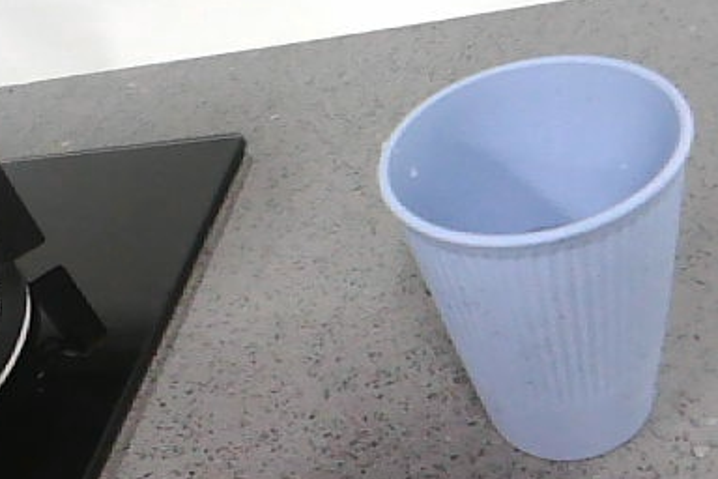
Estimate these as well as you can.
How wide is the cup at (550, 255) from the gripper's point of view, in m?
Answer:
About 0.073 m.
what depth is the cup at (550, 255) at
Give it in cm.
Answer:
21.9 cm from the camera.
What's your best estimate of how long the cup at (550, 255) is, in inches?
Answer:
around 4.7 in
